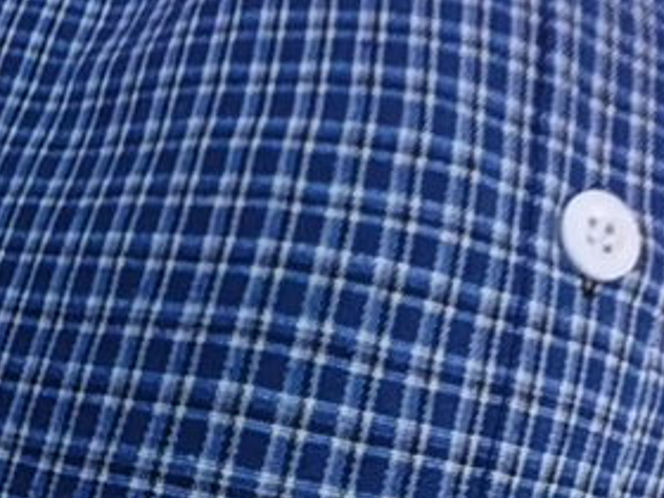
<question>Give me the depth of the spot at pixel (390, 292). [inches] Roughly is fine.</question>
<answer>By my estimate, the spot at pixel (390, 292) is 4 inches from the camera.</answer>
<question>The spot at pixel (406, 195) is less than 6.2 inches from camera, true? Answer yes or no.</question>
<answer>yes</answer>
<question>In this picture, how far from the camera is the spot at pixel (444, 437) in inches? Roughly is fine.</question>
<answer>The spot at pixel (444, 437) has a depth from the camera of 4 inches.</answer>
<question>Depth reading at the spot at pixel (359, 340) in inches? Roughly is fine.</question>
<answer>Seen from the camera, the spot at pixel (359, 340) lies at a depth of 4 inches.</answer>
<question>What is the depth value of the spot at pixel (406, 321) in inches? Roughly is fine.</question>
<answer>Looking through the camera, the spot at pixel (406, 321) is about 4 inches away.</answer>
